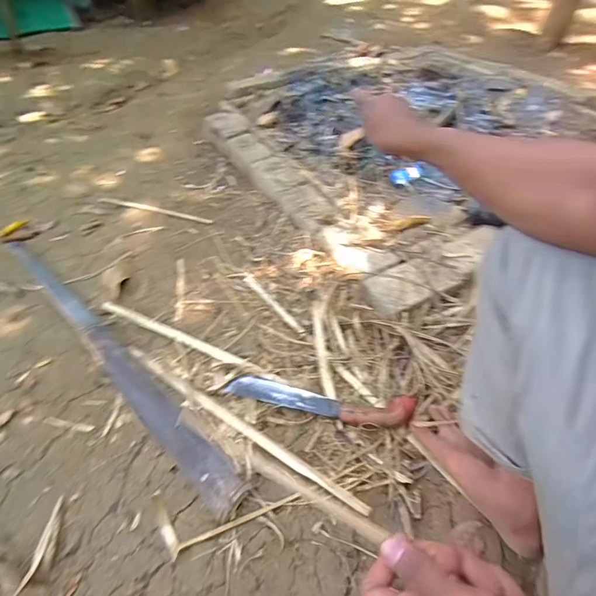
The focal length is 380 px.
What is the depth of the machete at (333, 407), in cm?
69.5
